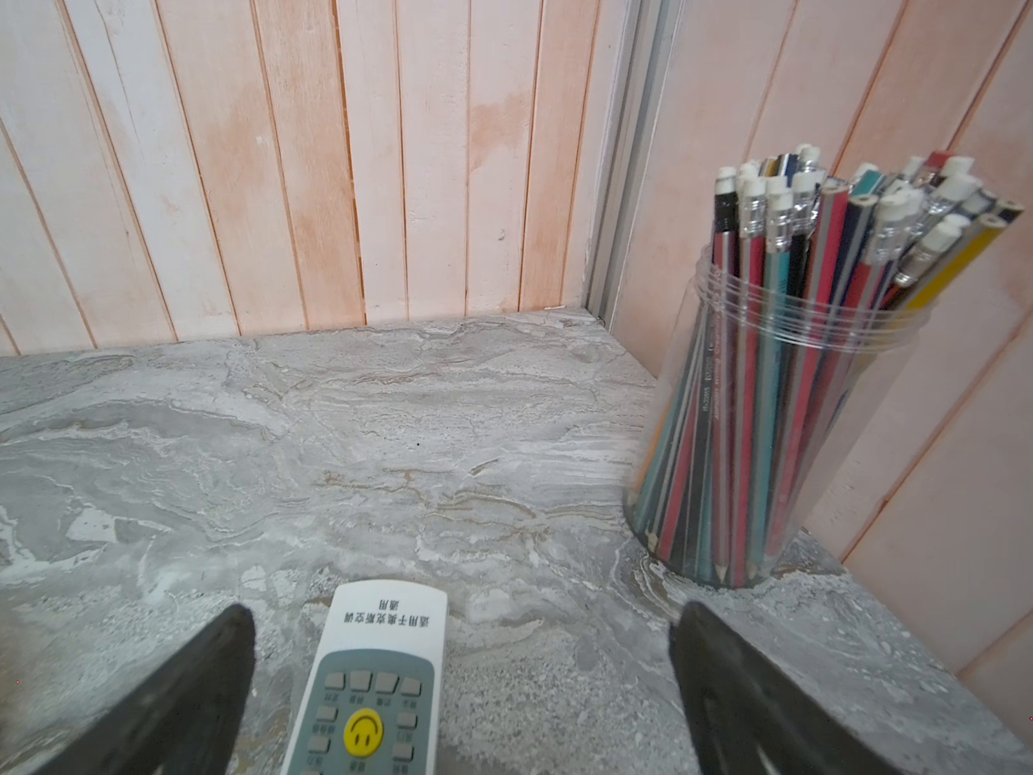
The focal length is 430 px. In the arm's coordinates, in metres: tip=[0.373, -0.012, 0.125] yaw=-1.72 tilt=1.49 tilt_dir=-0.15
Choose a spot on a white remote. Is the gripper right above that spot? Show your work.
White remote: at (369, 712)
Spot straight below the gripper: below the picture
Error right in the picture ≈ -0.034 m
Error up in the picture ≈ 0.026 m
Picture right, in the arm's axes = (cos(yaw), sin(yaw)) = (cos(-1.72), sin(-1.72)) = (-0.149, -0.989)
Picture up, in the arm's axes = (-sin(yaw), cos(yaw)) = (0.989, -0.149)
Move = error right × picture right + error up × picture up = -0.034 × (-0.149, -0.989) + 0.026 × (0.989, -0.149) = (0.031, 0.030) m
Goal = tip + move = (0.373, -0.012) + (0.031, 0.030) = (0.404, 0.018) m
Distance to move = √(0.031² + 0.030²) = 0.043 m
Lined up (within 0.02 m)? 0.043 ≥ 0.02, so no
